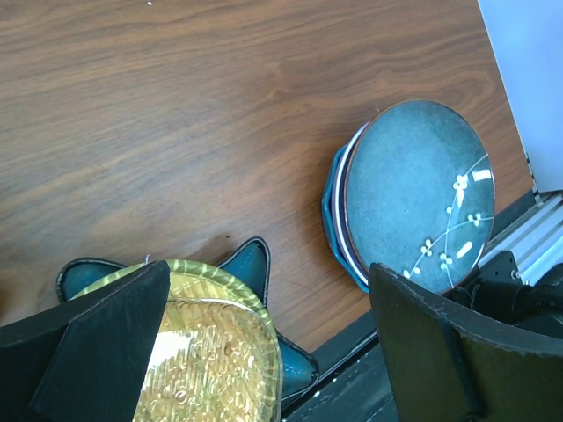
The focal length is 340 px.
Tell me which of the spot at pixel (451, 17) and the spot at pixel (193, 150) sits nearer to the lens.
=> The spot at pixel (193, 150)
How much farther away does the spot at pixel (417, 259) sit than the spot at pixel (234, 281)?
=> 11.4 centimeters
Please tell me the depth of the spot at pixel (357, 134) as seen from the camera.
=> 33.0 centimeters
